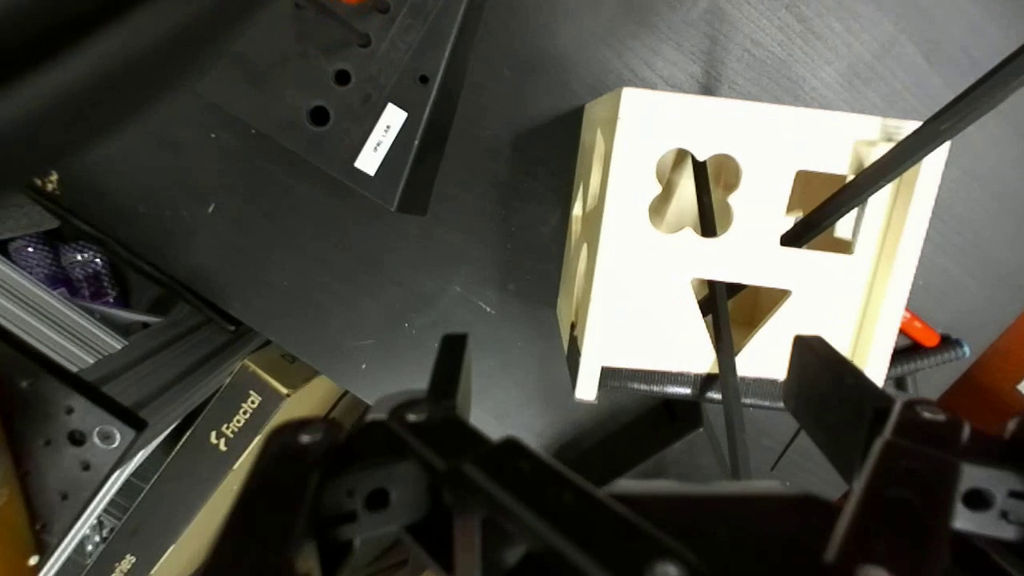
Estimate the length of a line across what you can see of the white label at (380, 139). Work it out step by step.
Physical size ≈ 4.2 cm
Opposite edges: (363, 171), (399, 107)
Apparent size = √((399 - 363)² + (171 - 107)²) = 73 px
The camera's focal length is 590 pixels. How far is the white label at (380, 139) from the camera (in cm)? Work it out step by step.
Distance from the camera = focal length · physical size / apparent size = 590 · 4.2 / 73 = 33.9 cm
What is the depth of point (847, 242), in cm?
27.2
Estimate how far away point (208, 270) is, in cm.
40.2
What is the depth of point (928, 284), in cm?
40.0
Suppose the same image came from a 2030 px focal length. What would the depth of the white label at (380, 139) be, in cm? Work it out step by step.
Distance from the camera = focal length · physical size / apparent size = 2030 · 4.2 / 73 = 116.8 cm
